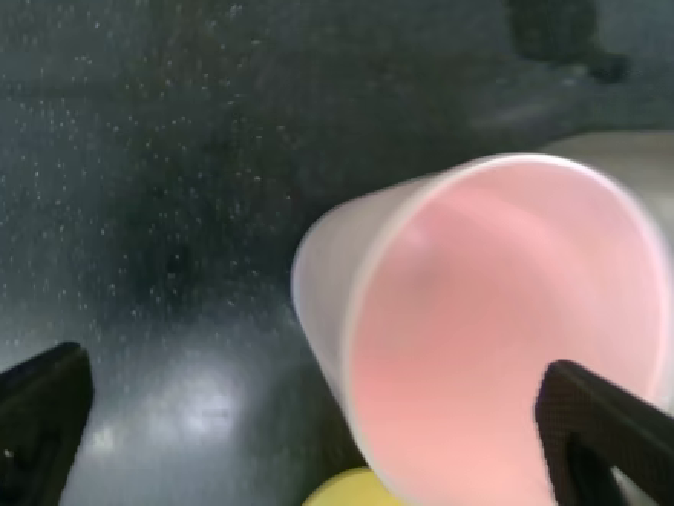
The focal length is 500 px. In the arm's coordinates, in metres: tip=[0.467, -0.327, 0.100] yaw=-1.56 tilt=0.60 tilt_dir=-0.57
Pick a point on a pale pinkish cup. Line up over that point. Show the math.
Pale pinkish cup: at (414, 307)
Spot straight below the gripper: (227, 341)
Offset right in the image ≈ 0.068 m
Offset up in the image ≈ 0.010 m
Image right, in the arm's axes = (cos(yaw), sin(yaw)) = (cos(-1.56), sin(-1.56)) = (0.011, -1.000)
Image up, in the arm's axes = (-sin(yaw), cos(yaw)) = (1.000, 0.011)
Move = offset right × image right + offset up × image up = 0.068 × (0.011, -1.000) + 0.010 × (1.000, 0.011) = (0.011, -0.068) m
New position = tip + move = (0.467, -0.327) + (0.011, -0.068) = (0.478, -0.395) m
Distance to move = √(0.011² + (-0.068)²) = 0.069 m
Lined up before moving (within 0.02 m)? 0.069 ≥ 0.02, so no
